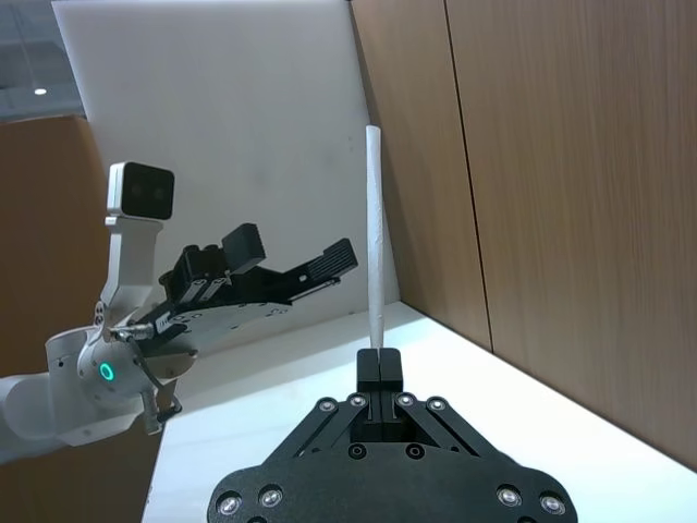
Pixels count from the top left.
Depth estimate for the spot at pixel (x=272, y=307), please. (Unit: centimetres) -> It's roughly 27.4 centimetres from the lens.
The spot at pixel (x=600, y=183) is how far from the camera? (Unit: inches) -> Maybe 16.0 inches.
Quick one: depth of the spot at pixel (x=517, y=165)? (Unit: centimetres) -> It's 51.2 centimetres away.
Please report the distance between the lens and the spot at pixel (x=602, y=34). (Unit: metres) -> Depth: 0.364 metres.
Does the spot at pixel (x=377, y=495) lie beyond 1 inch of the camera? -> Yes
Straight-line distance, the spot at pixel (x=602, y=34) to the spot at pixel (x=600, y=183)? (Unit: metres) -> It's about 0.130 metres.
